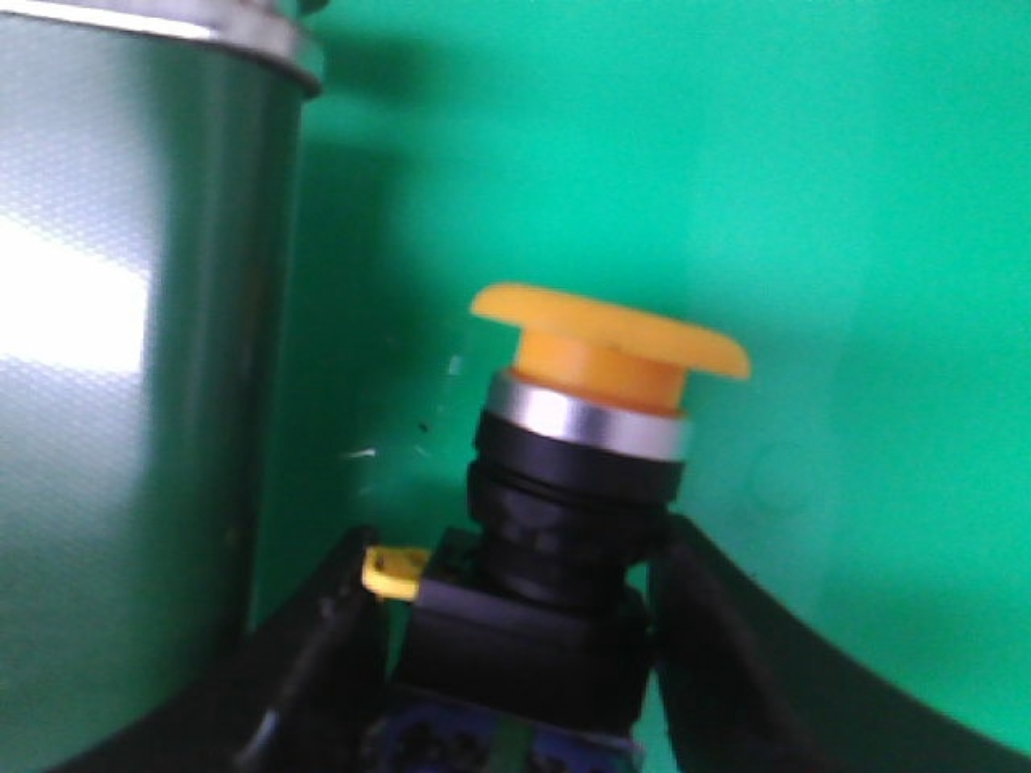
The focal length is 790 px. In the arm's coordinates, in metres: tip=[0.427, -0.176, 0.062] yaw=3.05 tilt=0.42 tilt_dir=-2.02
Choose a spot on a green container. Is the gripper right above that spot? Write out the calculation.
Green container: at (149, 128)
Where the gripper would land: (526, 584)
Error right in the image ≈ -0.046 m
Error up in the image ≈ 0.060 m
Image right, in the arm's axes = (cos(yaw), sin(yaw)) = (cos(3.05), sin(3.05)) = (-0.996, 0.091)
Image up, in the arm's axes = (-sin(yaw), cos(yaw)) = (-0.091, -0.996)
Move = error right · image right + error up · image up = -0.046 · (-0.996, 0.091) + 0.060 · (-0.091, -0.996) = (0.040, -0.064) m
Goal = tip + move = (0.427, -0.176) + (0.040, -0.064) = (0.467, -0.240) m
Length of the move = √(0.040² + (-0.064)²) = 0.075 m
Lined up (within 0.02 m)? 0.075 ≥ 0.02, so no
